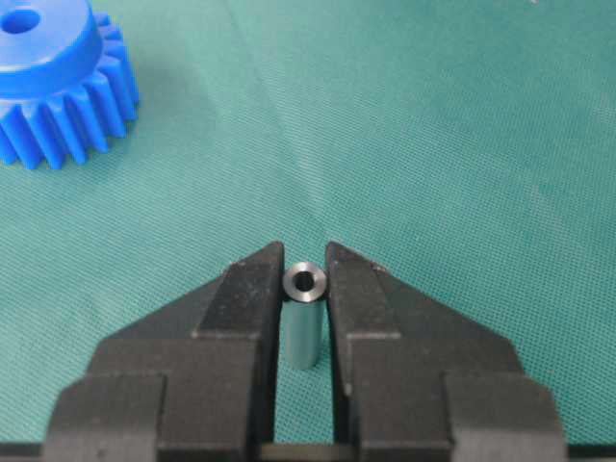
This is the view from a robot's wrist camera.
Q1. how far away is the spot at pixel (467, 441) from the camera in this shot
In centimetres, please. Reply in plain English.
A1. The depth of the spot at pixel (467, 441) is 7.7cm.

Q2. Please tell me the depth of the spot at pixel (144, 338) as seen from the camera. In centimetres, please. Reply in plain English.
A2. Relative to the camera, the spot at pixel (144, 338) sits at a depth of 9.5cm.

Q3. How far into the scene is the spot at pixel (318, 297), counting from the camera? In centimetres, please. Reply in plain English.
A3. Relative to the camera, the spot at pixel (318, 297) sits at a depth of 13.6cm.

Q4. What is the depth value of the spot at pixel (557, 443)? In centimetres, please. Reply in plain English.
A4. From the viewpoint of this photo, the spot at pixel (557, 443) is 7.8cm away.

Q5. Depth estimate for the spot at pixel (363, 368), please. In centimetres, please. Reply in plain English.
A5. From where the picture was taken, the spot at pixel (363, 368) is about 9.0cm away.

